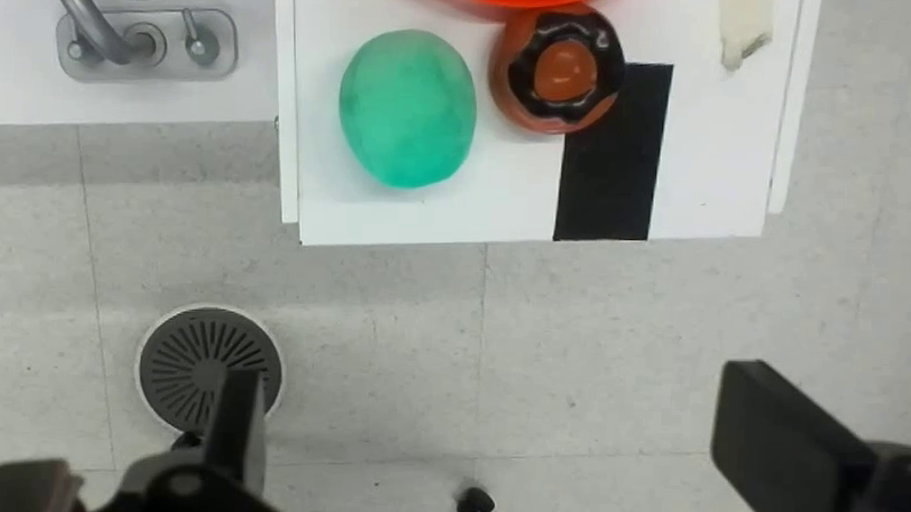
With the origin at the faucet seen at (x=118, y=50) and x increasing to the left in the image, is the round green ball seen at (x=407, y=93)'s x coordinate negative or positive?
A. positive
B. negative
B
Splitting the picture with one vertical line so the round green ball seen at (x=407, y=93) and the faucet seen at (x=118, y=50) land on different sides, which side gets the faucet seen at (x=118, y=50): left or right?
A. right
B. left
B
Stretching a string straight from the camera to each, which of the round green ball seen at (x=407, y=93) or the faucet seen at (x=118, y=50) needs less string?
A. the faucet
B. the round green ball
B
